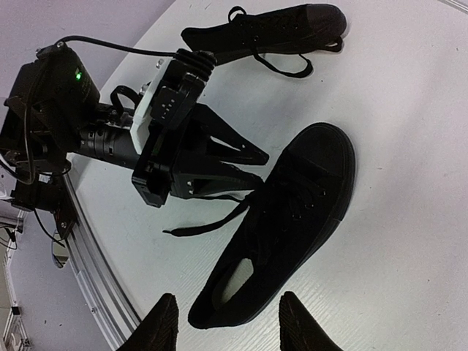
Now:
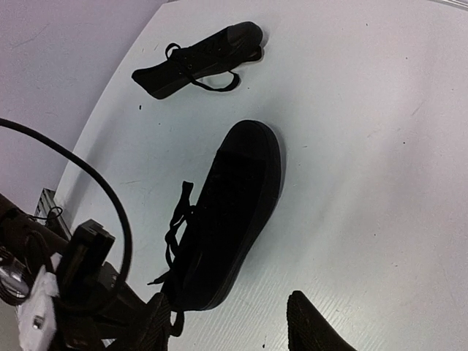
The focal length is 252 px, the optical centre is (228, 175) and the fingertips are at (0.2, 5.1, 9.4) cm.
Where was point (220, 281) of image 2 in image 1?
[263, 300]
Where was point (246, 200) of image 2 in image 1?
[311, 219]
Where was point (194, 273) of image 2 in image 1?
[238, 291]
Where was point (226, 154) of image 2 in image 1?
[296, 159]
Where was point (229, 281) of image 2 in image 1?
[270, 300]
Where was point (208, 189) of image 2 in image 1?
[269, 197]
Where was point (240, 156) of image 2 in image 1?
[314, 166]
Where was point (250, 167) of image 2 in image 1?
[324, 183]
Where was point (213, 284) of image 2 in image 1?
[254, 302]
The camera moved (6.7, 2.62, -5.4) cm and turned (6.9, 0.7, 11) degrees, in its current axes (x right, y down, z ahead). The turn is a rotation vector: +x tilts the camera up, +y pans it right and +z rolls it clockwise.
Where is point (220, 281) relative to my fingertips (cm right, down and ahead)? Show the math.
Same point in image 1: (263, 300)
Lens distortion: too large to triangulate
Depth by eye ≈ 27.3 cm
Right of the camera ≈ -0.9 cm
Down from the camera ≈ 12.1 cm
From the fingertips = (right, down, depth) − fingertips = (-0.9, 12.1, 27.3) − (0.2, 5.1, 9.4) = (-1.1, 7.0, 17.9) cm
Would closing now pinch that exact spot? no
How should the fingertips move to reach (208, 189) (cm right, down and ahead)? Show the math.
Same point in image 1: (269, 197)
Lens distortion: small
With the camera's turn undone = (269, 197) rotated by (-6.9, -0.7, -11) degrees = (273, 220)
Parallax in x = 273 − 208 = 65 px
Pixels from centre = 273 − 228 = 45 px
Depth = (focal length × move right − pixels from centre × move ahead) ÷ parallax = (252 × 6.7 − 45 × (-5.4)) ÷ 65 = (1688.4 − (-243)) ÷ 65 = 1931.4 ÷ 65 = 29.7 cm
Right of the camera = (x − centre x) × depth ÷ focal length = (208 − 228) × 29.7 ÷ 252 = -2.4 cm
Down from the camera = (y − centre y) × depth ÷ focal length = (189 − 175) × 29.7 ÷ 252 = 1.7 cm
From the fingertips = (right, down, depth) − fingertips = (-2.4, 1.7, 29.7) − (0.2, 5.1, 9.4) = (-2.6, -3.4, 20.3) cm
Would closing now pinch that exact spot? no
